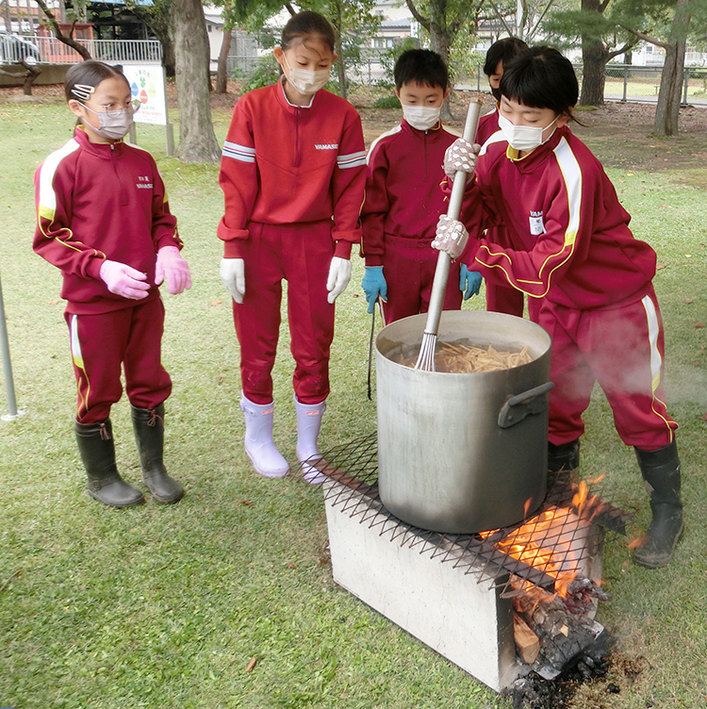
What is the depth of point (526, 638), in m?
2.410
